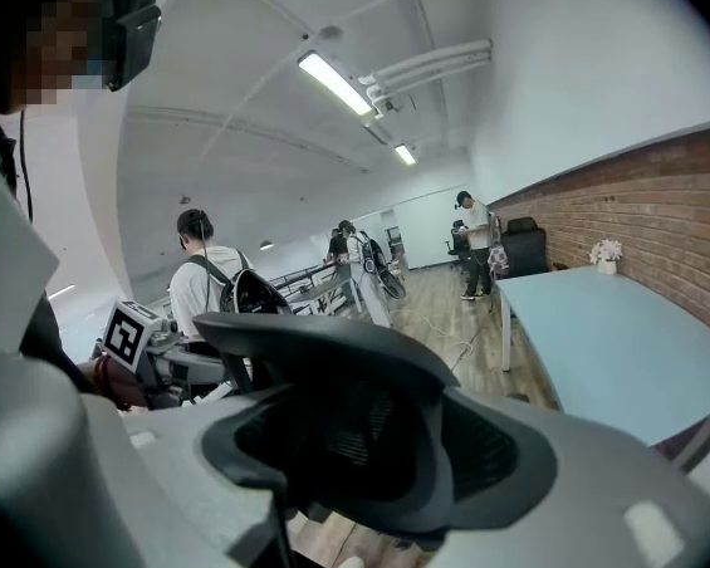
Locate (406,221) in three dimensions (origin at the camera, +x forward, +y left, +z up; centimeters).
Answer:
(584.4, -164.7, 203.2)

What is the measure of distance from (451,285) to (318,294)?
2.672 m

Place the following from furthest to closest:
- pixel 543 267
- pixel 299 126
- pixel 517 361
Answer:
pixel 299 126, pixel 543 267, pixel 517 361

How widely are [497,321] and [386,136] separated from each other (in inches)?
131.06

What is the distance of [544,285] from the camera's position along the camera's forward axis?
0.833 meters

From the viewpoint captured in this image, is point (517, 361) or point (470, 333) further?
point (470, 333)

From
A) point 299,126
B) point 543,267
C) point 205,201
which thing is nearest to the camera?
point 543,267

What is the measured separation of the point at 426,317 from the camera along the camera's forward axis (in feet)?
8.838

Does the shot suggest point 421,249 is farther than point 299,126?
Yes

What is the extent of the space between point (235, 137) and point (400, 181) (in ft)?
15.383

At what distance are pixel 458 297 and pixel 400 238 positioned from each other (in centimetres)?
357.9

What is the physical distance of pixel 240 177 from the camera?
344.9cm

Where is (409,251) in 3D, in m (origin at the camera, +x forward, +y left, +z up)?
(6.093, -1.788, 1.081)

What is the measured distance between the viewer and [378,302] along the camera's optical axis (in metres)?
2.683

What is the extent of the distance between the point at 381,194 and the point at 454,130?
2.916 metres

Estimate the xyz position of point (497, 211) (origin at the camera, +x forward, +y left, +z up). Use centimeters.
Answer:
(337.4, -306.6, 162.6)

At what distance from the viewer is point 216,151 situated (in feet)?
7.879

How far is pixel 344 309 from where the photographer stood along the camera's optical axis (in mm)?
4342

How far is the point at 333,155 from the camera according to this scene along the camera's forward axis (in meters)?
4.138

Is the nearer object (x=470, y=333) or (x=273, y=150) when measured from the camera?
(x=470, y=333)

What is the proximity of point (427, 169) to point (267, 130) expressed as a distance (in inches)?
179.38

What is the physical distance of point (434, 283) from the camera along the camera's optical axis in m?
4.157

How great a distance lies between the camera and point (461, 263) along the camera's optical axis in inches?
197.13
